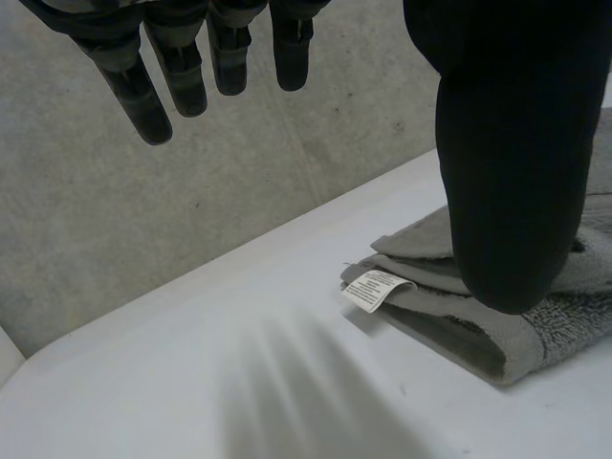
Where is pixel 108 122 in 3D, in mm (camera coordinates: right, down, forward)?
(-318, -176, 598)

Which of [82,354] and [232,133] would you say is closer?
[82,354]

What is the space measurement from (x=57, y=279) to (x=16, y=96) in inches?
11.33

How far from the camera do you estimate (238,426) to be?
0.790 ft

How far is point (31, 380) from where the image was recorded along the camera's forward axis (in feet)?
1.615

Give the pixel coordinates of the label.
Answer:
(375, 290)

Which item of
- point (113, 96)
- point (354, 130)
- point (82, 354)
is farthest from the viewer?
point (354, 130)

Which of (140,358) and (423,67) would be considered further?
(423,67)

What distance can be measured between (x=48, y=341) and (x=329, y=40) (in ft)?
2.343

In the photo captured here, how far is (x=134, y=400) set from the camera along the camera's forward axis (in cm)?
32.5

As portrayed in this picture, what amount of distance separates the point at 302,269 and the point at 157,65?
0.422 metres

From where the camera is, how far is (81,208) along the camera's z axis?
1.985 feet

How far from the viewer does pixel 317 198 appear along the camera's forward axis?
2.373 ft

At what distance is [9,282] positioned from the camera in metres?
0.590

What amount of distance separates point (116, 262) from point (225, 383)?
433mm

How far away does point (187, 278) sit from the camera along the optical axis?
631 millimetres

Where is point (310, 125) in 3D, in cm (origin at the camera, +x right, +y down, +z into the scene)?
(0.6, -19.9, 69.8)

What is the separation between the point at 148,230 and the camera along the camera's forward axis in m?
0.641
